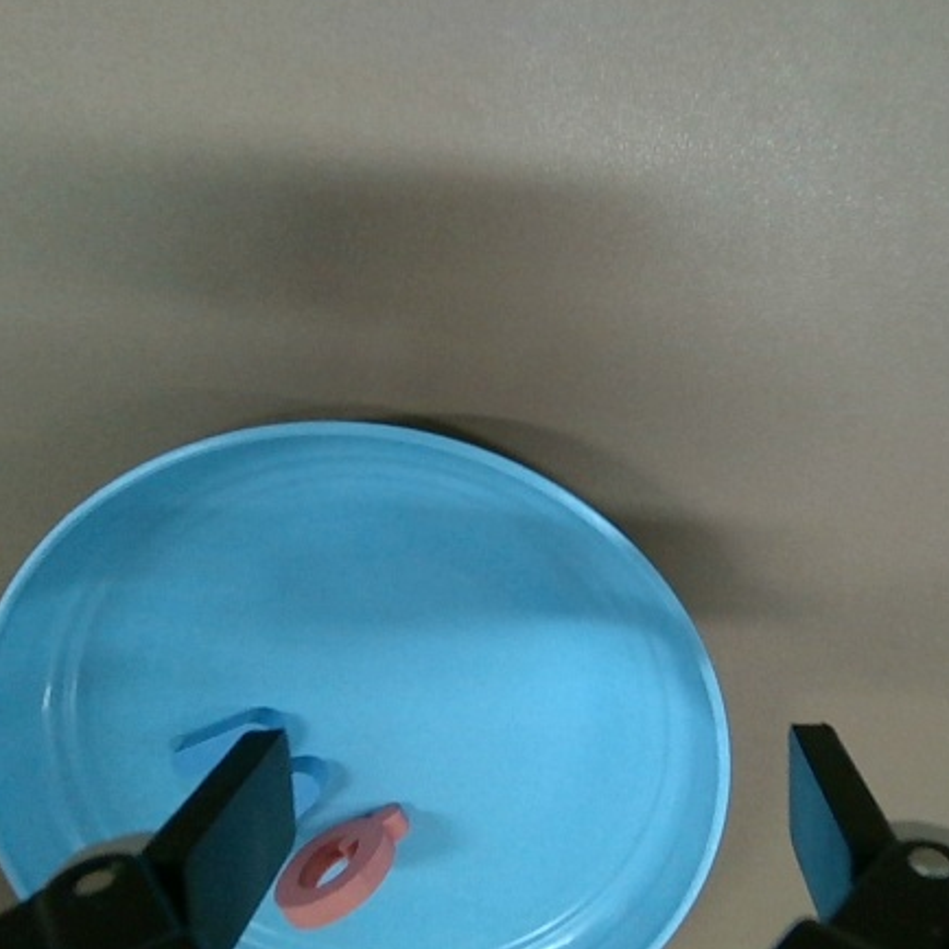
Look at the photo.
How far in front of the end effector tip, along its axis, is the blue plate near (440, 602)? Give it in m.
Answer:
0.07 meters.
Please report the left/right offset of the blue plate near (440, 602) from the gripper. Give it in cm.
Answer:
3 centimeters to the left.
